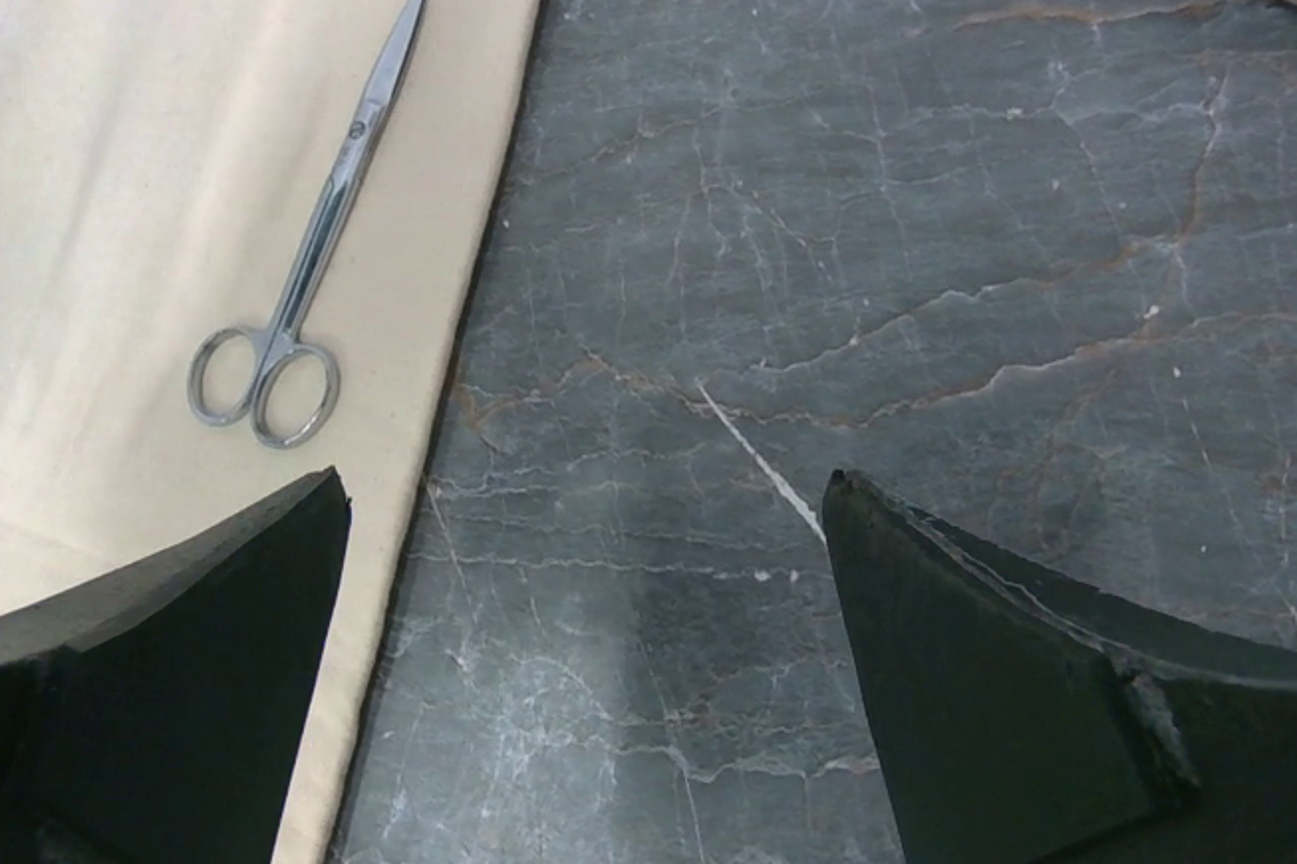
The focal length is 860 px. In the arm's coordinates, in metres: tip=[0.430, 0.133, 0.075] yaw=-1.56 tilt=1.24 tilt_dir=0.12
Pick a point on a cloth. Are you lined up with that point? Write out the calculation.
Cloth: pixel (153, 38)
Where the gripper would land if lowered straight down: (665, 543)
Gap right in the picture ≈ -0.188 m
Gap up in the picture ≈ 0.194 m
Picture right, in the arm's axes = (cos(yaw), sin(yaw)) = (cos(-1.56), sin(-1.56)) = (0.011, -1.000)
Picture up, in the arm's axes = (-sin(yaw), cos(yaw)) = (1.000, 0.011)
Move = gap right * picture right + gap up * picture up = -0.188 * (0.011, -1.000) + 0.194 * (1.000, 0.011) = (0.192, 0.190) m
New position = tip + move = (0.430, 0.133) + (0.192, 0.190) = (0.622, 0.323) m
Length of the move = sqrt(0.192^2 + 0.190^2) = 0.270 m
Lined up (within 0.02 m)? 0.270 >= 0.02, so no
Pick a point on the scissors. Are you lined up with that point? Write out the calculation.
Scissors: pixel (277, 346)
Where the gripper would land if lowered straight down: (665, 543)
Gap right in the picture ≈ -0.117 m
Gap up in the picture ≈ 0.063 m
Picture right, in the arm's axes = (cos(yaw), sin(yaw)) = (cos(-1.56), sin(-1.56)) = (0.011, -1.000)
Picture up, in the arm's axes = (-sin(yaw), cos(yaw)) = (1.000, 0.011)
Move = gap right * picture right + gap up * picture up = -0.117 * (0.011, -1.000) + 0.063 * (1.000, 0.011) = (0.062, 0.118) m
New position = tip + move = (0.430, 0.133) + (0.062, 0.118) = (0.492, 0.251) m
Length of the move = sqrt(0.062^2 + 0.118^2) = 0.133 m
Lined up (within 0.02 m)? 0.133 >= 0.02, so no
